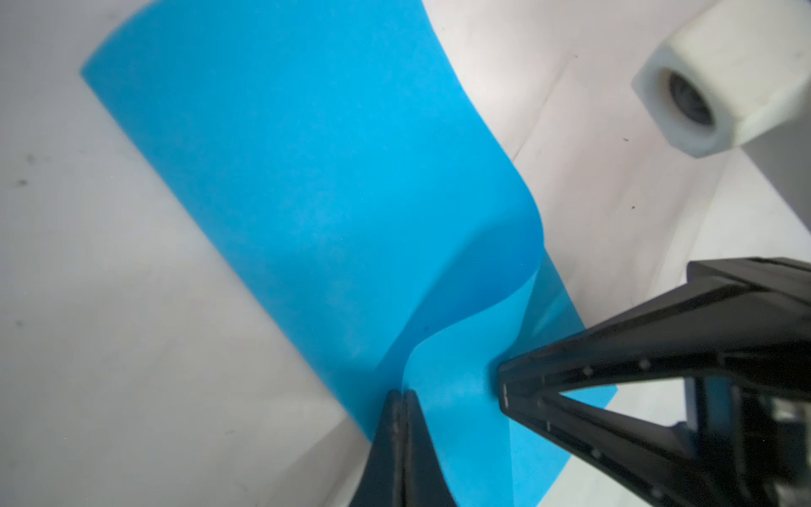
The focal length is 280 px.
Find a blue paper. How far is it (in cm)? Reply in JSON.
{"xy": [300, 117], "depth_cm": 8.4}
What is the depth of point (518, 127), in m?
0.116
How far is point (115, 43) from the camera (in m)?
0.070
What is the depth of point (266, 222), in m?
0.082
